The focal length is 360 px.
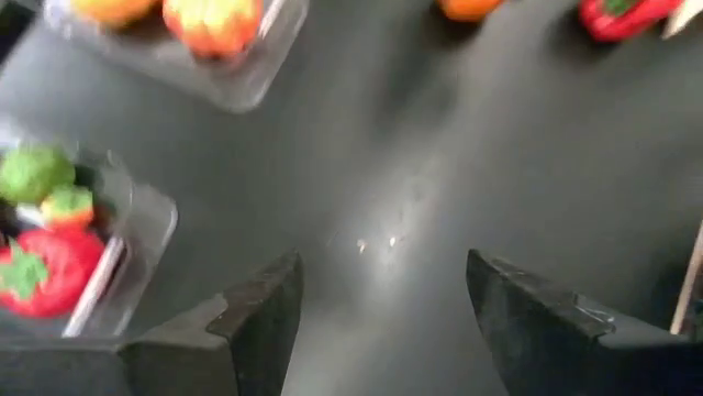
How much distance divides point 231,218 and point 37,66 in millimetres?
236

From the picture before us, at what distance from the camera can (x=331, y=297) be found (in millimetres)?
331

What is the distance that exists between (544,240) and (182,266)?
0.351 meters

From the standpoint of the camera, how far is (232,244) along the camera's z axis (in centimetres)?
33.0

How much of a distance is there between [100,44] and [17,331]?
27.0 centimetres

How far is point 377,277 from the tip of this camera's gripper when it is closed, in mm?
235

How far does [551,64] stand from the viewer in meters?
0.389

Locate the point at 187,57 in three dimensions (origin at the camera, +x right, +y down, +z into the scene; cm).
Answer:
(-16.6, -14.2, 34.9)

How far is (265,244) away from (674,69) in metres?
0.494

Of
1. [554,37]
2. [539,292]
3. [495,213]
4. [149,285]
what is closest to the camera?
[539,292]

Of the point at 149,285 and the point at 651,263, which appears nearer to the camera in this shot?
the point at 149,285

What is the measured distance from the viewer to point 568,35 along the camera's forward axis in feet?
1.303

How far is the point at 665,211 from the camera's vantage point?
14.71 inches

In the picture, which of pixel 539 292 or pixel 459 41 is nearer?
pixel 539 292

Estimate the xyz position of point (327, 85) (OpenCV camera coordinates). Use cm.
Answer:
(-2.7, -11.8, 36.1)

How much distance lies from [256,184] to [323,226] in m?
0.075

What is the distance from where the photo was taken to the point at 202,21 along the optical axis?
0.296 metres

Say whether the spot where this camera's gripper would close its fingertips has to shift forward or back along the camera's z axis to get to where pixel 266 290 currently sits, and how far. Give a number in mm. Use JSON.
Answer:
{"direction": "back", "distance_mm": 34}

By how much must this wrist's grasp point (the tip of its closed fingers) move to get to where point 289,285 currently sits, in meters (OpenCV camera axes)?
(-0.026, 0.001, -0.023)

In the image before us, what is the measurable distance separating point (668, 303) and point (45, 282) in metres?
0.554

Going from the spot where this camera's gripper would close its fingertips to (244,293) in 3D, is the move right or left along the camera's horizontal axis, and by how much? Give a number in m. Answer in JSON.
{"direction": "left", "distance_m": 0.033}

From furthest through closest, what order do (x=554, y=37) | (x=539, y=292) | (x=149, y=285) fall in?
(x=554, y=37) → (x=149, y=285) → (x=539, y=292)

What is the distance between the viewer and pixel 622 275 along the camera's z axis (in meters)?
0.360

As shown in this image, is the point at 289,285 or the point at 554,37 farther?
the point at 554,37

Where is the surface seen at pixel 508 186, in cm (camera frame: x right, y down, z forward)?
(15.7, -1.5, 36.2)

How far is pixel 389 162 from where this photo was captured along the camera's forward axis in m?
0.355

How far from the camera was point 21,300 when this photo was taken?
24.8 cm
